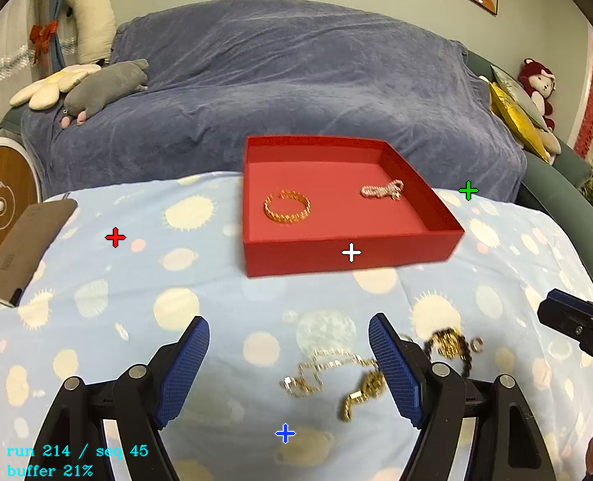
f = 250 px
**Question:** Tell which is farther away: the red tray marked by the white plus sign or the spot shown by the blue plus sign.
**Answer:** The red tray marked by the white plus sign sits farther back.

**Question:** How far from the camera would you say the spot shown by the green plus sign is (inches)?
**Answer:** Roughly 33.0 inches.

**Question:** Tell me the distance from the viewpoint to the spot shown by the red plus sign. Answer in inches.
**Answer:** The spot shown by the red plus sign sits about 10.3 inches away.

